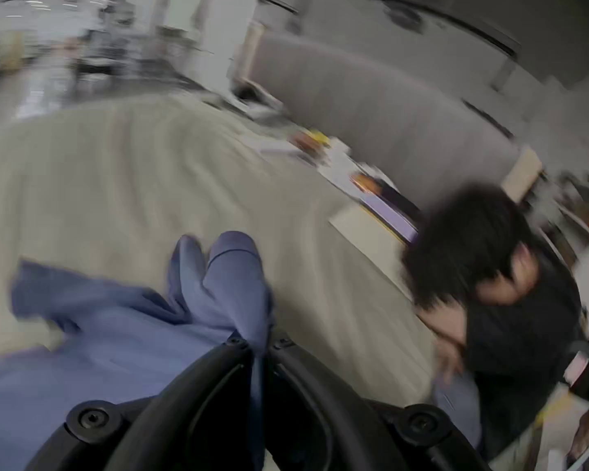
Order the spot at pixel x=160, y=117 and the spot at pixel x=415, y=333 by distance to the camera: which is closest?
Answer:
The spot at pixel x=415, y=333.
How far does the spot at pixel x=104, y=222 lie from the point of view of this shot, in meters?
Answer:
0.221 metres.
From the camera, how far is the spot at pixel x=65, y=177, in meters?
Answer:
0.230 metres.
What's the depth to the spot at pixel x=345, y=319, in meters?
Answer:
0.274 metres.
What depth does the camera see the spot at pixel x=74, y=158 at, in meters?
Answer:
0.262 metres.
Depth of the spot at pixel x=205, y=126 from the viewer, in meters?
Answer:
0.494 metres.
